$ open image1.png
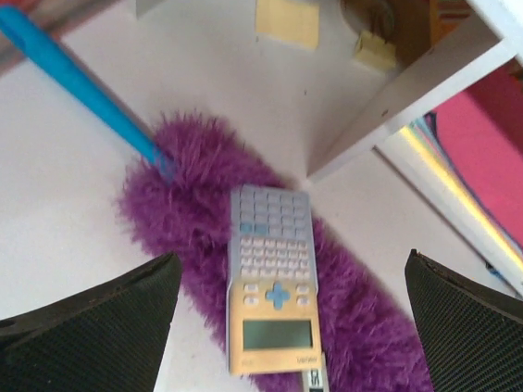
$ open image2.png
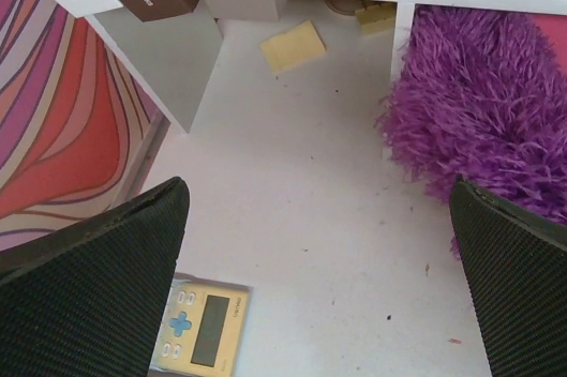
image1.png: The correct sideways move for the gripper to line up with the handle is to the left.
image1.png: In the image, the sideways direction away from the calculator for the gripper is right.
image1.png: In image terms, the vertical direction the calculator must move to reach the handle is up.
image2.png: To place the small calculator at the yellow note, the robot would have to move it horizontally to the right in the image.
